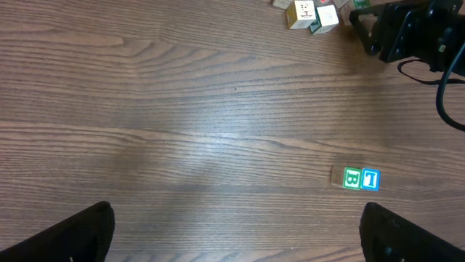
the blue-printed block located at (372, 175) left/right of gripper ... right
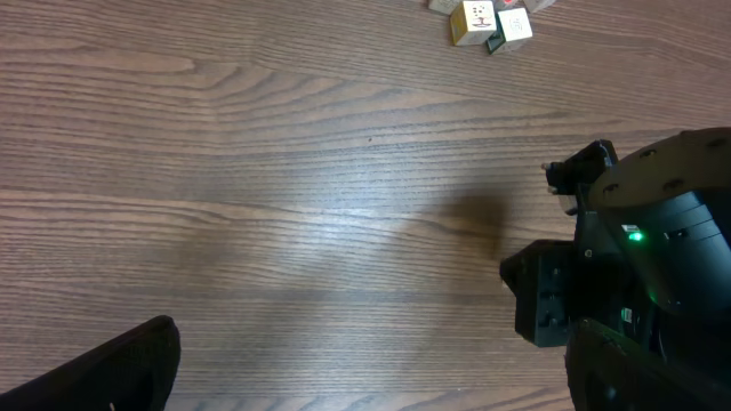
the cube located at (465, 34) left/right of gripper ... right
